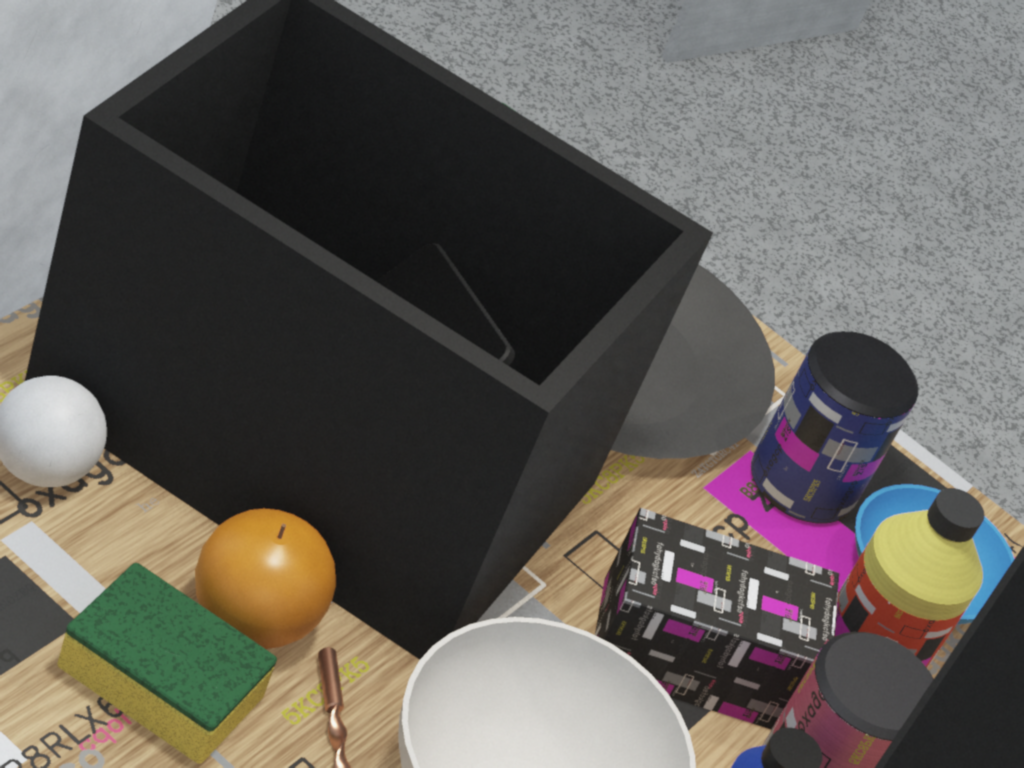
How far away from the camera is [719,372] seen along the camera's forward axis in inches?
64.70

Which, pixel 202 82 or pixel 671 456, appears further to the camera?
pixel 671 456

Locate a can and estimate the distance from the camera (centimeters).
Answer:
(833,426), 151.7 centimeters

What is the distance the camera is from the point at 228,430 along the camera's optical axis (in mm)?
1385

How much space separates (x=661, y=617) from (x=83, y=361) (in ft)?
1.196

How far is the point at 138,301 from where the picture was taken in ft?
4.481

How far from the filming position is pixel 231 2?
10.534ft

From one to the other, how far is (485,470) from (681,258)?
176mm

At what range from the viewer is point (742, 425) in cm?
159.5

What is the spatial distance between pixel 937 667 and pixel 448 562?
0.354 metres

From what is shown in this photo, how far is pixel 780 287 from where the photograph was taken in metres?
3.132

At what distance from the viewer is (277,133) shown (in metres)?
1.507

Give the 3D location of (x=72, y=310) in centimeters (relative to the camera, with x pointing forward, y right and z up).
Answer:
(139.7, -25.1, 4.2)

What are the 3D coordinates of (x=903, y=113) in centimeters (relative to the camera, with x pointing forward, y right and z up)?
(348.7, 55.8, 38.6)

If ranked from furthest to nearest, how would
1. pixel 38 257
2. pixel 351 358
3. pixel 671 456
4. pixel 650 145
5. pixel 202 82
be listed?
1. pixel 650 145
2. pixel 38 257
3. pixel 671 456
4. pixel 202 82
5. pixel 351 358

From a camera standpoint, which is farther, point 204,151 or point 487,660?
point 204,151

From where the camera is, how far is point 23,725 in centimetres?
129.6

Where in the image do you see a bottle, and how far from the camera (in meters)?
(916, 575), 1.409 meters

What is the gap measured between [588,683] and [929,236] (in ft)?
6.647
